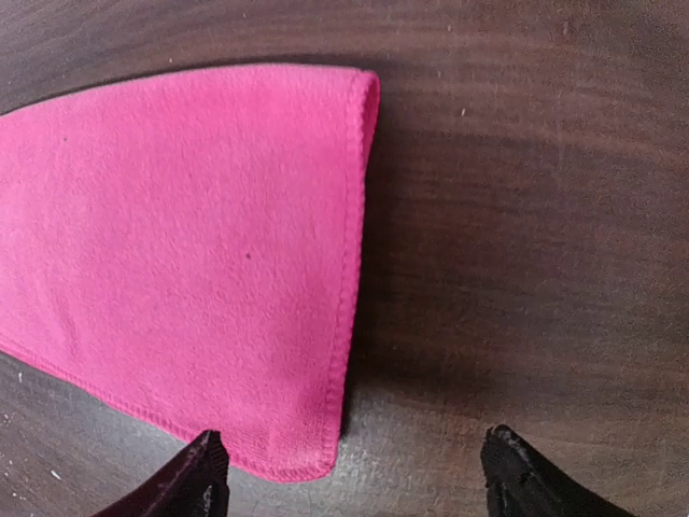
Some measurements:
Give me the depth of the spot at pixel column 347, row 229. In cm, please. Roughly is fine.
approximately 11 centimetres
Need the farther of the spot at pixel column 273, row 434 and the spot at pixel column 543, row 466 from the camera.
the spot at pixel column 273, row 434
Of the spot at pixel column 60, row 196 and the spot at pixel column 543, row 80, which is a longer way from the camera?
the spot at pixel column 60, row 196
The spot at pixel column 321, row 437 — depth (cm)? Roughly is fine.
approximately 12 centimetres
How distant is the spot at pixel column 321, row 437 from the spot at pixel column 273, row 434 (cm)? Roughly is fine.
approximately 2 centimetres
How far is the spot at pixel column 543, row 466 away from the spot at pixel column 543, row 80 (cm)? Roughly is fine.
approximately 12 centimetres
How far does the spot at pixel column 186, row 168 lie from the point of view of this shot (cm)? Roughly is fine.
approximately 13 centimetres
